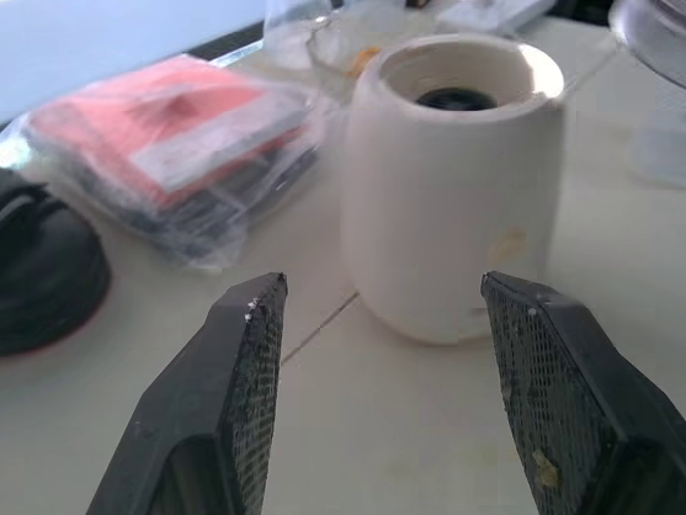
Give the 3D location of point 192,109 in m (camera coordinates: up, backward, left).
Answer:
(0.129, -0.415, 0.130)

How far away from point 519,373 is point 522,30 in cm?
70.6

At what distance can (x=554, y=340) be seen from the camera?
0.233ft

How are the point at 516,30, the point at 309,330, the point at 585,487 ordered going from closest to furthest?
the point at 585,487, the point at 309,330, the point at 516,30

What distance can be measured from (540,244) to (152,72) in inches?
15.89

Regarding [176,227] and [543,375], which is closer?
[543,375]

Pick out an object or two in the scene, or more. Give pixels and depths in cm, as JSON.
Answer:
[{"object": "wrapped red packet", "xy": [173, 149], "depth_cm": 38.1}]

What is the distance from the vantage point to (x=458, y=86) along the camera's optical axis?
0.28 meters

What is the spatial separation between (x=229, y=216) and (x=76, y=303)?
0.423 feet

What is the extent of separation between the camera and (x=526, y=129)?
0.23 m

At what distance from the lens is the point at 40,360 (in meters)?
0.35

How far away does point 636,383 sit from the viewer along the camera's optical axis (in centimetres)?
6.4

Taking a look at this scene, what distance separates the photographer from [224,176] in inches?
14.00

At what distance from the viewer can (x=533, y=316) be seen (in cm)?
7.8

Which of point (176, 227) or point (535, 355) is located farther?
point (176, 227)

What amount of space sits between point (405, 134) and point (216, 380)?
19.4 centimetres

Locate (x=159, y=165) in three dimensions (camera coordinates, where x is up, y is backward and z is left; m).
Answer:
(0.072, -0.374, 0.143)

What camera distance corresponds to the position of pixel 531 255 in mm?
284
